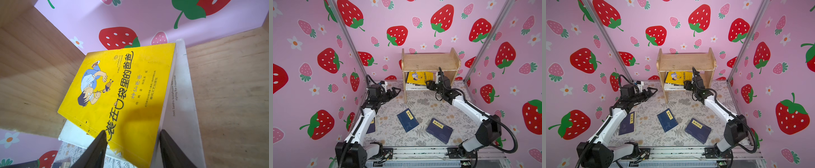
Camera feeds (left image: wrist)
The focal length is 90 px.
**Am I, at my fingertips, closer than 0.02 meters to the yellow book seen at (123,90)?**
no

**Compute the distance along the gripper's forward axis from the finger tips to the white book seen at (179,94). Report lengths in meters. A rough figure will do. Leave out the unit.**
0.04

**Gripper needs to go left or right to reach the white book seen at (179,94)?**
right

